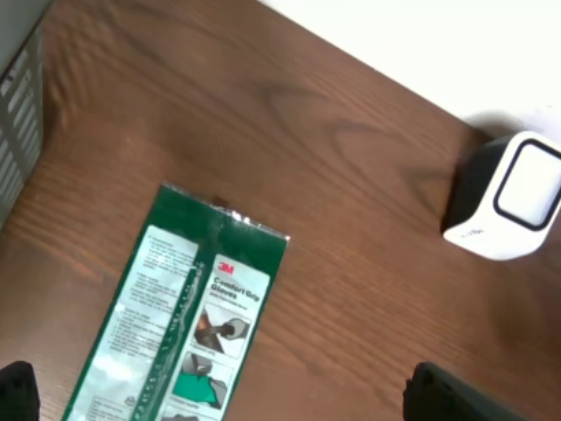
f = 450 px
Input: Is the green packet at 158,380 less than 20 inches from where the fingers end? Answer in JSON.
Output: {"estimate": true}
